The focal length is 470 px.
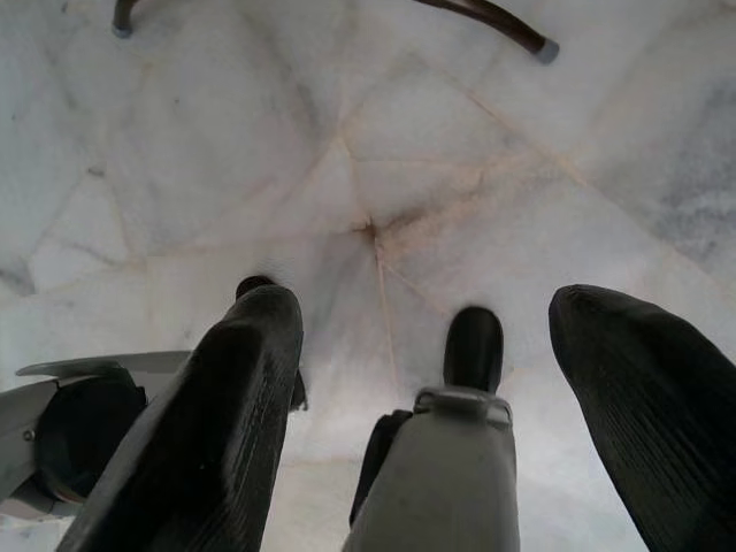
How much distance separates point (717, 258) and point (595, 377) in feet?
1.979

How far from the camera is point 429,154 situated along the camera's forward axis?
2.020 feet

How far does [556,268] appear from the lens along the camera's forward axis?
0.585 metres

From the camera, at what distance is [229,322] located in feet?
0.254

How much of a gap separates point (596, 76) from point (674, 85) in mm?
90

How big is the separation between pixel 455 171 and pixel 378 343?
0.822 ft

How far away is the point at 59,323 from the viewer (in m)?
0.755

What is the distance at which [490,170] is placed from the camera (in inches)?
23.58

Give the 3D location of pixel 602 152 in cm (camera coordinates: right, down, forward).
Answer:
(29.1, -15.3, 57.2)

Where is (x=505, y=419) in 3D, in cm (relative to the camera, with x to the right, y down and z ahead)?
(8.7, 9.1, 29.4)

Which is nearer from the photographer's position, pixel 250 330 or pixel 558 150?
pixel 250 330

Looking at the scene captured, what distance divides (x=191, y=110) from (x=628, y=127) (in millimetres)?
601

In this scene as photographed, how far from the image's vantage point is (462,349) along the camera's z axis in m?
0.583

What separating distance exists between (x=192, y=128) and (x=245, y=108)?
89 millimetres

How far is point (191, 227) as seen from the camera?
693 mm

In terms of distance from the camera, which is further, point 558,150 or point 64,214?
point 64,214

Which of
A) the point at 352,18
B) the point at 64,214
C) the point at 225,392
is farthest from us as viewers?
the point at 64,214

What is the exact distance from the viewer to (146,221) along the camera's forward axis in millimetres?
711

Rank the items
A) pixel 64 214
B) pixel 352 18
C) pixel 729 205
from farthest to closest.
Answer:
pixel 64 214
pixel 352 18
pixel 729 205

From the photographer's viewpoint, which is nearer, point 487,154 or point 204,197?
point 487,154

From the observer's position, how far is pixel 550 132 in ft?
1.912

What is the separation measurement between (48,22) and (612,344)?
3.303ft

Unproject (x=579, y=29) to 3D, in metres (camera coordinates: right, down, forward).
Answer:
(0.264, -0.307, 0.572)
